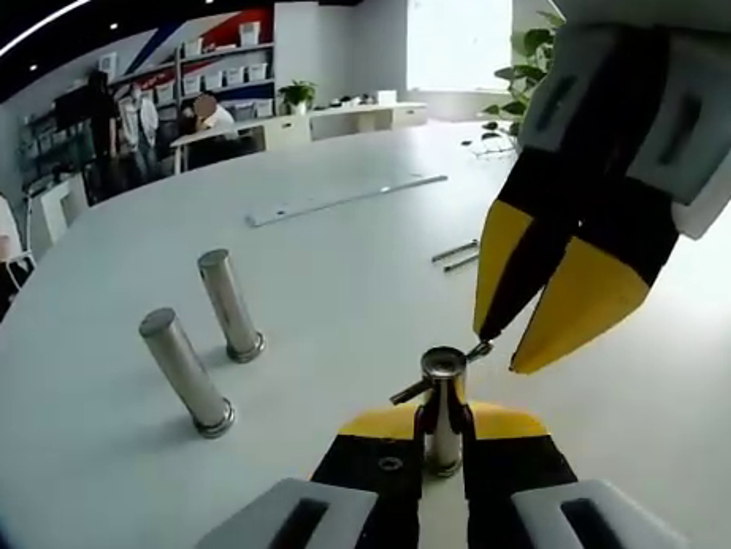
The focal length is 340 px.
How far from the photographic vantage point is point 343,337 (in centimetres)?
20.6

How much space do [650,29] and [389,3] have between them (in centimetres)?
526.0

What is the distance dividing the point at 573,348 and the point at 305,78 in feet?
18.947

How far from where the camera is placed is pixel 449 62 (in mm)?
3203

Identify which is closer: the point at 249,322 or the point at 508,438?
the point at 508,438

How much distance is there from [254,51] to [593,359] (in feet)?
18.922

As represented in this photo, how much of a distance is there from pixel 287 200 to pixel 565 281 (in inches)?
16.63

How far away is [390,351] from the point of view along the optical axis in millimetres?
190

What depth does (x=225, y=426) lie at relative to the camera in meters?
0.150

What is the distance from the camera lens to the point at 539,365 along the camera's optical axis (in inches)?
3.46

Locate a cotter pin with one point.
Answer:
(408, 391)

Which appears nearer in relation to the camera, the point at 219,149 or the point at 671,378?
the point at 671,378

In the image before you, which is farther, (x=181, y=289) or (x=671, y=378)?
(x=181, y=289)

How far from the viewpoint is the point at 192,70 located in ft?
13.004

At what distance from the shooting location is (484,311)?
0.343 ft

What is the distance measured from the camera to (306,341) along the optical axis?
20.4 centimetres

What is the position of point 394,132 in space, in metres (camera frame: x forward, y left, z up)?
(1.004, -0.079, 0.451)

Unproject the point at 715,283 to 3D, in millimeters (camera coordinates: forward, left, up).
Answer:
(182, -317, -15)
